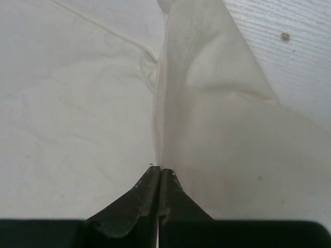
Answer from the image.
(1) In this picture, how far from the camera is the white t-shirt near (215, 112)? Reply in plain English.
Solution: Around 213 mm.
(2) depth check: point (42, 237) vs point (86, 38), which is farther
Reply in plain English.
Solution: That's point (86, 38).
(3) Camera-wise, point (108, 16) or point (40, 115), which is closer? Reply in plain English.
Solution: point (108, 16)
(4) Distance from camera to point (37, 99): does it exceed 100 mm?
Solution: Yes.
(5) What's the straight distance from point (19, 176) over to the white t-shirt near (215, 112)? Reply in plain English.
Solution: 214 mm
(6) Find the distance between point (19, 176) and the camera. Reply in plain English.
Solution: About 287 mm.
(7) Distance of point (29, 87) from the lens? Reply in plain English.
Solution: The camera is 263 mm from point (29, 87).
